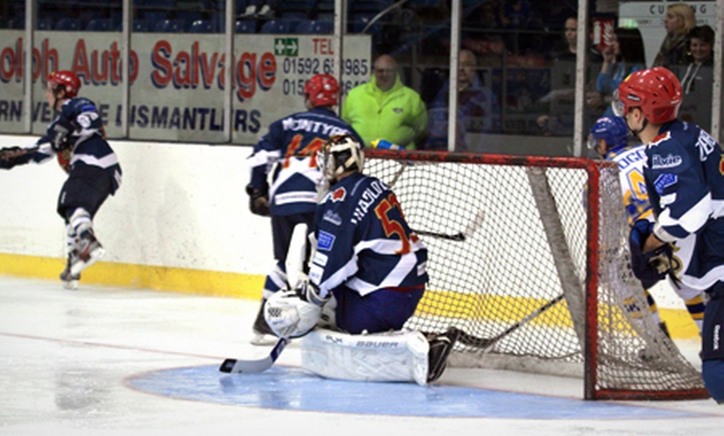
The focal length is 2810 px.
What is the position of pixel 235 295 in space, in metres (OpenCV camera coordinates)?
(-0.75, 0.46, 16.69)

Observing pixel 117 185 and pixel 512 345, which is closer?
pixel 512 345

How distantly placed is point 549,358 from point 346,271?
4.50ft

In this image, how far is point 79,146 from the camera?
17.2 m

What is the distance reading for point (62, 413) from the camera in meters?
9.24

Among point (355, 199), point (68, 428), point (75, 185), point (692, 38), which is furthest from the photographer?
point (75, 185)

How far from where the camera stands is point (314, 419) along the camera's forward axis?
9109 millimetres

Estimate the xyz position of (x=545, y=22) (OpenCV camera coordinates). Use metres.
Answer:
(0.99, -1.06, 15.19)

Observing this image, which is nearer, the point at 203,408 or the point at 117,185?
the point at 203,408

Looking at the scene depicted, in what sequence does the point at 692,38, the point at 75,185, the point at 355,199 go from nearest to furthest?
the point at 355,199, the point at 692,38, the point at 75,185

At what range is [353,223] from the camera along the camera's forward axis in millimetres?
10570

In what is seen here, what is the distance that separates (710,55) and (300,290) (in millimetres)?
4162

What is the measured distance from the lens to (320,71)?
16.9 metres

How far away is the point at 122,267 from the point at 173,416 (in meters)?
8.66

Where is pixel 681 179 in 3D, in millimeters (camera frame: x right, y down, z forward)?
(1010, -122, 8898)

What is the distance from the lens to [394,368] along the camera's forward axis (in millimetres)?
10695

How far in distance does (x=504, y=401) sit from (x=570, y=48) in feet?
17.1

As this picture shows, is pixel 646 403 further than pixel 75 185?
No

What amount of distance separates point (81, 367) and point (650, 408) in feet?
8.67

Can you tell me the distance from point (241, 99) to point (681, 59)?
13.2 feet

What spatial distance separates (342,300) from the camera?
1098 centimetres

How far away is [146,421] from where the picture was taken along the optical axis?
8.95m

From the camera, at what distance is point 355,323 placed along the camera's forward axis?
35.6 ft
